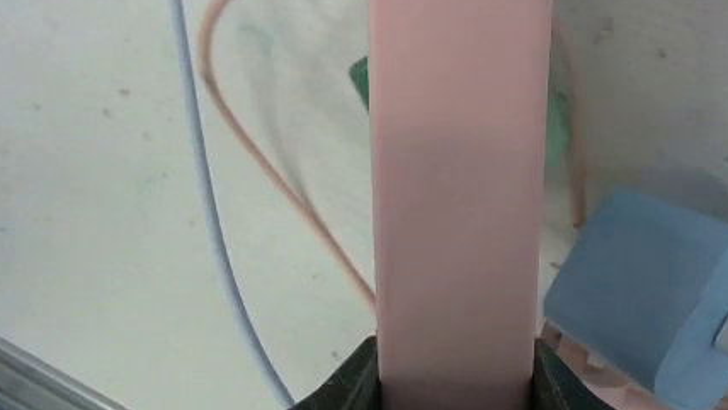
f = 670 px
**Question:** To tow the light-blue charger over to the pink power strip, which way should the robot drag it, left or right?
**Answer:** left

**Question:** If this scene were split into depth-ordered layers for compositing, would the layer for the pink power strip sit below the layer for the light-blue charger?
**Answer:** no

**Question:** A scanner reads this picture one horizontal line at a time, beginning with the bottom line. Which of the light-blue charger or the pink power strip does it reach first?
**Answer:** the light-blue charger

**Question:** Dragging the light-blue charger to the left in the image: toward the centre or away from the centre?
**Answer:** toward the centre

**Question:** In a depth visualization where nearer surfaces are drawn brighter, which would appear brighter, the light-blue charger or the pink power strip?
**Answer:** the pink power strip

